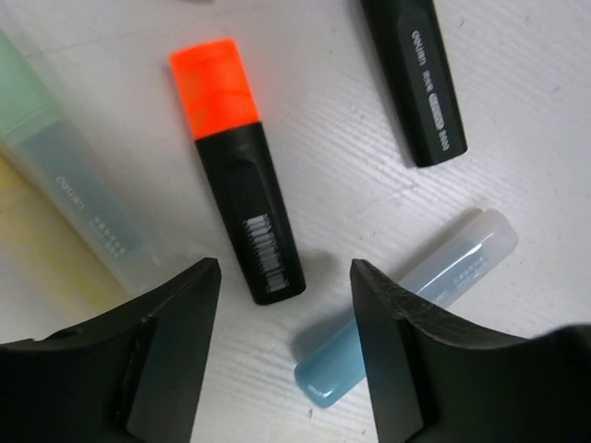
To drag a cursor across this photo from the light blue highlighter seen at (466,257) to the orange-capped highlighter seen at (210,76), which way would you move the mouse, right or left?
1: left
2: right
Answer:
1: left
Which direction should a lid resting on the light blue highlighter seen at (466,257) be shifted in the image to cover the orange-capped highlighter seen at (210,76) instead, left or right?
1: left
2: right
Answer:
1: left
